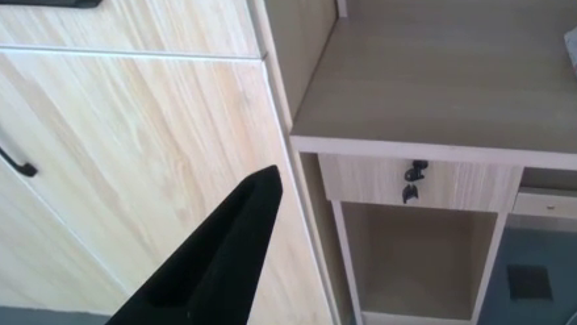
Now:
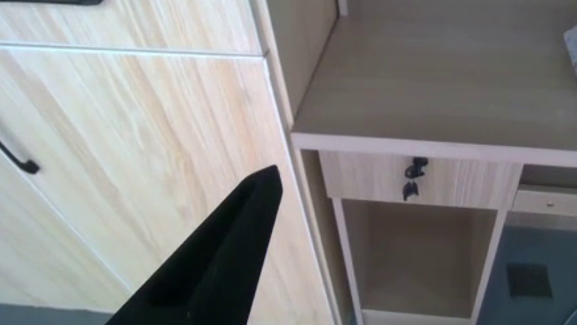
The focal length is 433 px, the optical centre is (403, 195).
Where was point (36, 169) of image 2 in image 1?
[34, 172]
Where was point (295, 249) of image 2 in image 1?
[294, 251]
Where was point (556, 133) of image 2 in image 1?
[557, 136]
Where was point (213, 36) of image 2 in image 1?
[211, 39]
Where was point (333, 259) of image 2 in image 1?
[332, 262]
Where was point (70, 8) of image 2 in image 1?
[67, 11]
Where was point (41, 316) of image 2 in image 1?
[40, 318]
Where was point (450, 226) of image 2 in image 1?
[450, 228]
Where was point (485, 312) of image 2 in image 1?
[485, 314]
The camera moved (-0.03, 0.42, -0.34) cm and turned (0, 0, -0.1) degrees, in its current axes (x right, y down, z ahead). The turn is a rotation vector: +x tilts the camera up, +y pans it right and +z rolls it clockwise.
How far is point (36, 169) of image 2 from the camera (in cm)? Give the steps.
In image 1: (34, 172)
Lens distortion: small
With the camera's turn undone = (34, 172) rotated by (0, 0, 0.1) degrees = (34, 171)
Disparity in x = 34 − 36 = -2 px, too small to triangulate
Depth by eye ≈ 63.2 cm
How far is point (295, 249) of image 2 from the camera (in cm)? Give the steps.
In image 1: (294, 251)
Lens distortion: small
With the camera's turn undone = (294, 251) rotated by (0, 0, 0.1) degrees = (294, 251)
Disparity in y = 251 − 249 = 2 px, too small to triangulate
Depth by eye ≈ 76.2 cm
